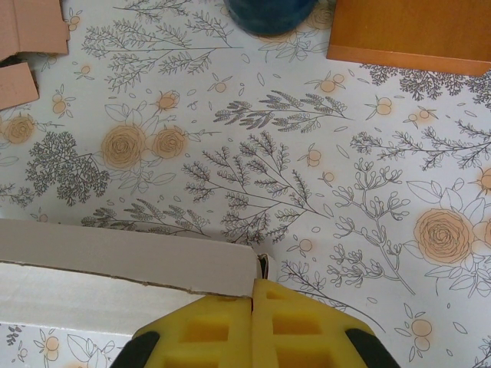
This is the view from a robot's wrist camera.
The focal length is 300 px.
Which direction, right or left, would you tug the cardboard at 33,27 to get it farther from the middle of the image?
1: left 2: right
=> 1
Would you be wrong to say the paper box at 86,279 is in neither the centre nor the left of the picture?
1: no 2: yes
=> 2
